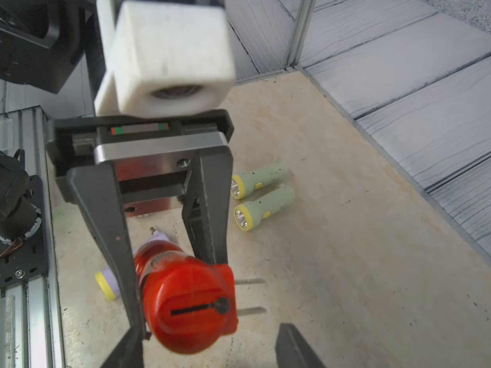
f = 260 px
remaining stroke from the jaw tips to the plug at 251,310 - 21.7 centimetres
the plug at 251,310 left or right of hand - Right
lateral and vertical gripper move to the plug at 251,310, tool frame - Right by 5.4 centimetres; down by 26.0 centimetres
